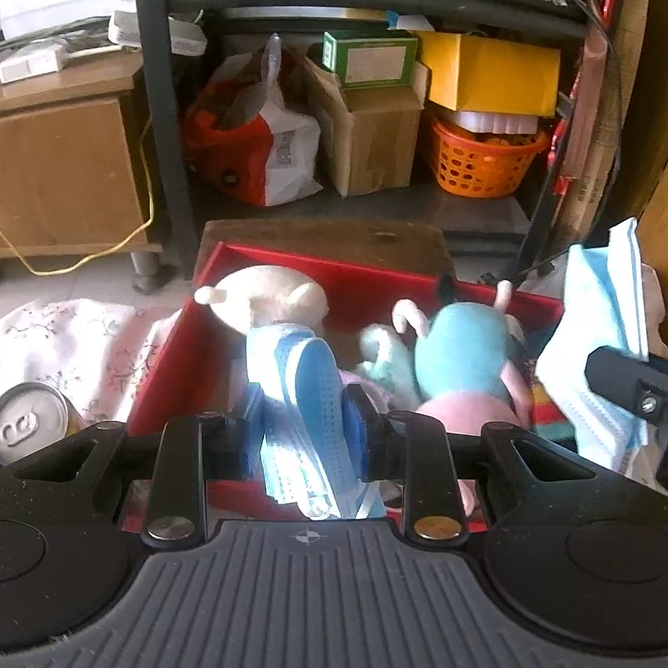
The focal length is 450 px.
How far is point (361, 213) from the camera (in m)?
0.698
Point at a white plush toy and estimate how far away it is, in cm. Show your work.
Position in the image: (266, 300)
Edge pixels: (196, 301), (327, 300)
Size in pixels = √((327 - 196)² + (301 - 300)²) = 131 px
Real size ≈ 8.8 cm
Depth = focal length · real size / size in pixels = 450 · 8.8 / 131 = 30.2 cm
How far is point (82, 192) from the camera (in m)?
0.576
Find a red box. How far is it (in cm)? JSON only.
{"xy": [163, 372], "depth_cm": 28.0}
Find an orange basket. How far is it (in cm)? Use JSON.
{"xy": [487, 161], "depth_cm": 67.7}
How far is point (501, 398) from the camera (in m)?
0.249
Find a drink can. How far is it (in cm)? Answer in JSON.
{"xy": [28, 424], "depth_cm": 19.2}
